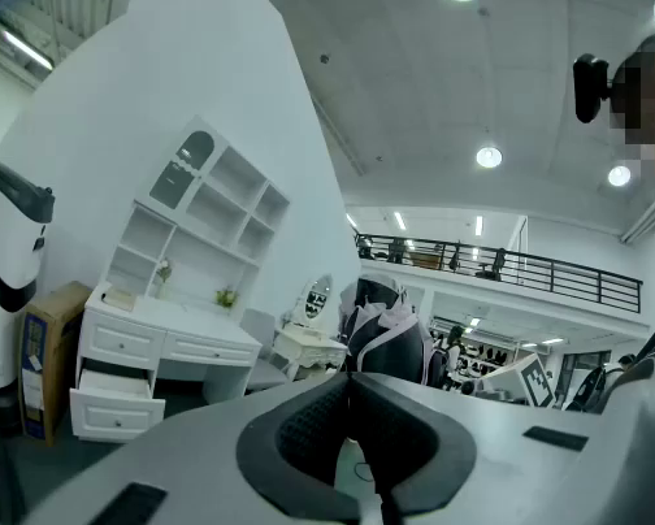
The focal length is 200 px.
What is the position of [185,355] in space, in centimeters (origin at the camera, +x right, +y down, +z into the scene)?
(-79.9, 49.3, 90.1)

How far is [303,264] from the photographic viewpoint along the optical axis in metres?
2.355

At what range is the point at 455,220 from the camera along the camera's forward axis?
5805 millimetres

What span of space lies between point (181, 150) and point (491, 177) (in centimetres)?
646.1

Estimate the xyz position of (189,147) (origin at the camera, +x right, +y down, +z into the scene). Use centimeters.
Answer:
(-90.8, -75.8, 107.2)

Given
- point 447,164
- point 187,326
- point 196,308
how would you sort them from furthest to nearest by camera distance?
point 447,164 > point 196,308 > point 187,326

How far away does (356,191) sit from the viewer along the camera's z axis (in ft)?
21.801

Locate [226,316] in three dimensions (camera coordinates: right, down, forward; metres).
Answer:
(-0.925, 0.477, 1.664)

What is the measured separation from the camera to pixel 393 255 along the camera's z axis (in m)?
5.628

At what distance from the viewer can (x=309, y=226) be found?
7.674 feet

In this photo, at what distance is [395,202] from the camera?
626.5 cm

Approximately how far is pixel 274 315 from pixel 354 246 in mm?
1680

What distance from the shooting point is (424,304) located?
4.324m

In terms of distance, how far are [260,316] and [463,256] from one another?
17.082 ft

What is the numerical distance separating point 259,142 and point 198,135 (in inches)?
26.32

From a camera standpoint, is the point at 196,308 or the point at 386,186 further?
the point at 386,186

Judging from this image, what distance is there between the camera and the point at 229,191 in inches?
62.43

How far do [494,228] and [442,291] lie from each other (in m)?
3.463

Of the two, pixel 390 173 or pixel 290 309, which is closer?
pixel 290 309

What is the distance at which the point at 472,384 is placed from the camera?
0.566ft

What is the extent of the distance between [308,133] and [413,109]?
3711mm

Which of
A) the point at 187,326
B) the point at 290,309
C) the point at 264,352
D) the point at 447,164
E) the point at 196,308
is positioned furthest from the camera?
the point at 447,164

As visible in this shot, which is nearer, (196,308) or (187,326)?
(187,326)
